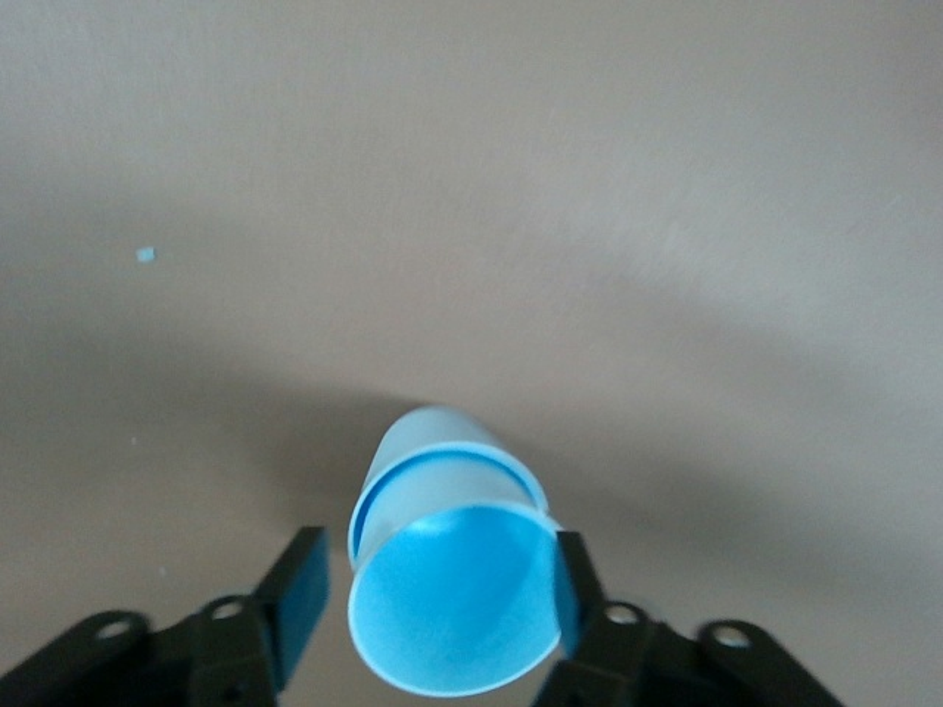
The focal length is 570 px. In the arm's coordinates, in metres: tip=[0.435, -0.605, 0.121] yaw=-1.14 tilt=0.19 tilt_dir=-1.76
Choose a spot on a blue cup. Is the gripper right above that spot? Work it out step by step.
Blue cup: pixel (453, 530)
Going straight down, the gripper lands at: (416, 436)
Error right in the image ~ 0.011 m
Error up in the image ~ -0.026 m
Image right, in the arm's axes = (cos(yaw), sin(yaw)) = (cos(-1.14), sin(-1.14)) = (0.418, -0.909)
Image up, in the arm's axes = (-sin(yaw), cos(yaw)) = (0.909, 0.418)
Move = error right * image right + error up * image up = 0.011 * (0.418, -0.909) + (-0.026) * (0.909, 0.418) = (-0.019, -0.021) m
Target = tip + move = (0.435, -0.605) + (-0.019, -0.021) = (0.416, -0.626) m
Distance to move = sqrt((-0.019)**2 + (-0.021)**2) = 0.028 m
Lined up (within 0.02 m)? 0.028 >= 0.02, so no
